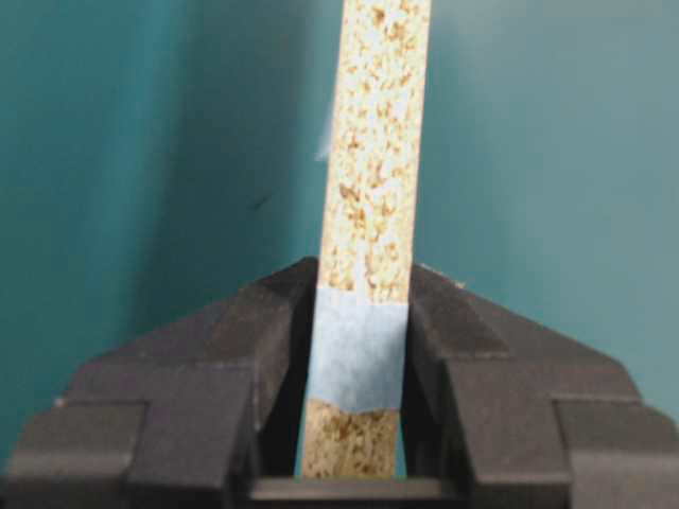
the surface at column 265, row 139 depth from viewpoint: 211 millimetres
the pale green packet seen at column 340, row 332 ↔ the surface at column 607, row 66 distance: can't see any pale green packet
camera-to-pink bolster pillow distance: pink bolster pillow not visible
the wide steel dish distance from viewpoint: not in view
